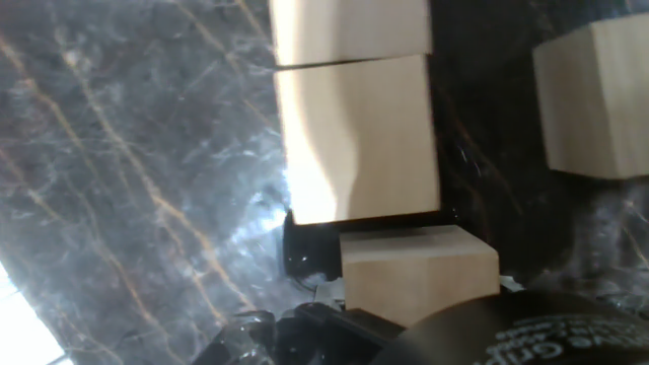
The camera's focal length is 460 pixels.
The block seen at <355, 105> measures 6cm across.
Relative to the camera, the block seen at <355, 105> sits at a depth of 18cm.
